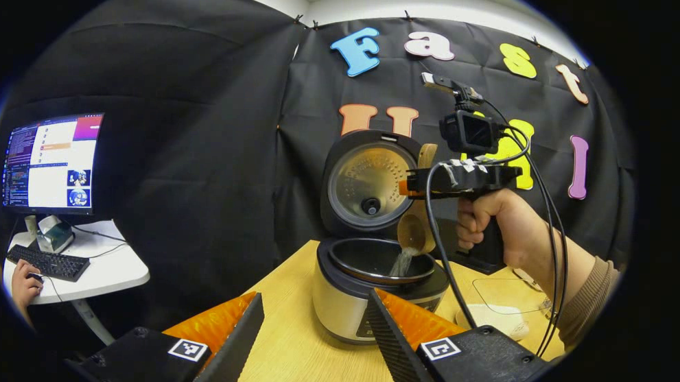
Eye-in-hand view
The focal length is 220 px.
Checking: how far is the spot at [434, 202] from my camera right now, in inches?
27.5

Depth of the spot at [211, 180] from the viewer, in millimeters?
701

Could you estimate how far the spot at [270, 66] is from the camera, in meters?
0.820

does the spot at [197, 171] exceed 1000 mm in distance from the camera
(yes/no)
No

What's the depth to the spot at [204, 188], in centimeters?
68.2

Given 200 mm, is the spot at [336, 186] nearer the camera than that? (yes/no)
No

